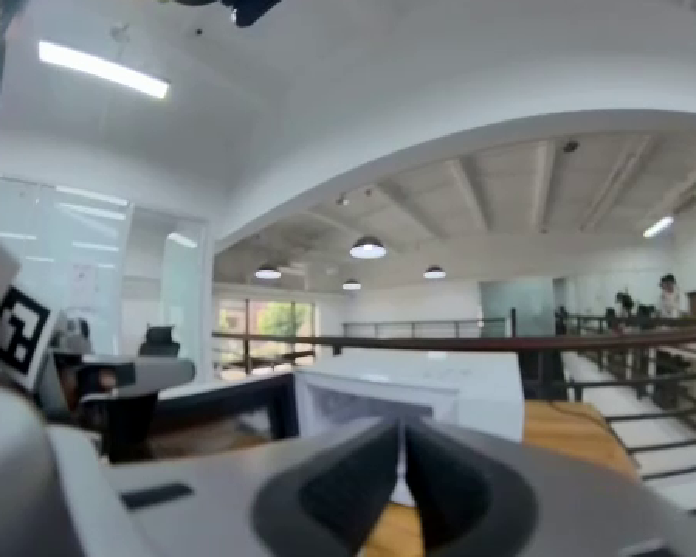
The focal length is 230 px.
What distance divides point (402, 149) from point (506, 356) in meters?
1.35

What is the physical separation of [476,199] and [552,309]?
288.1cm

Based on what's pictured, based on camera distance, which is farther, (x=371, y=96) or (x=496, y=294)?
(x=496, y=294)

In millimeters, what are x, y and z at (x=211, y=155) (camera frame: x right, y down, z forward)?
(-1862, -1632, 2895)

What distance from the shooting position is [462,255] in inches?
197.14

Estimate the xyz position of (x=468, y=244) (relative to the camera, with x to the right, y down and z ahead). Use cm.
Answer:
(278.0, -85.7, 496.0)

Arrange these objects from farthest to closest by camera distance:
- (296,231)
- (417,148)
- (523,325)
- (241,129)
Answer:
(296,231) > (523,325) > (241,129) > (417,148)

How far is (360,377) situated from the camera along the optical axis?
0.37 metres

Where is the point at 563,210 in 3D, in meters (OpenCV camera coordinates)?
(4.047, -1.478, 3.274)

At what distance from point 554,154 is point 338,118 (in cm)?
286.4

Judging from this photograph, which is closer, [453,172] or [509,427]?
[509,427]

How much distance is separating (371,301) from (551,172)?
4713 millimetres

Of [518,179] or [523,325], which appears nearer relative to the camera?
[518,179]

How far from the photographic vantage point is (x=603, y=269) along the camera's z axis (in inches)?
117.82

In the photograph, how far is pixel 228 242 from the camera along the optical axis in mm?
3067

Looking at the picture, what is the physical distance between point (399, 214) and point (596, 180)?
3649 millimetres

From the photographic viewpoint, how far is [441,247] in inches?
210.37

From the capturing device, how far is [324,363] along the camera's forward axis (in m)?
0.49

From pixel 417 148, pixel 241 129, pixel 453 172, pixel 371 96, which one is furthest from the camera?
pixel 453 172

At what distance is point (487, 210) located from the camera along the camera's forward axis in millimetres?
4187

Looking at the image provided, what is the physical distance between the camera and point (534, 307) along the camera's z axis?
3984mm

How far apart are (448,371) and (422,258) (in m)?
5.51

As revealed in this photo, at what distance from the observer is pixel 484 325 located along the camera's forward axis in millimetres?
4574
